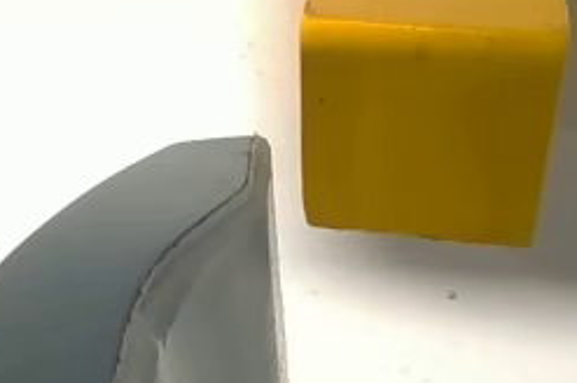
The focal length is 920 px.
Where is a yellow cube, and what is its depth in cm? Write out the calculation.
Location: (435, 29)
Edges: (302, 79), (559, 91)
Size in the image = sqrt((559 - 302)^2 + (91 - 79)^2) = 257 px
Actual size: about 3.9 cm
Distance = focal length * actual size / size in the image = 920 * 3.9 / 257 = 14.0 cm
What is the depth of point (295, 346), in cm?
24.0
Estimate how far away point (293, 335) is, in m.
0.237
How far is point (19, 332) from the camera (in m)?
0.086
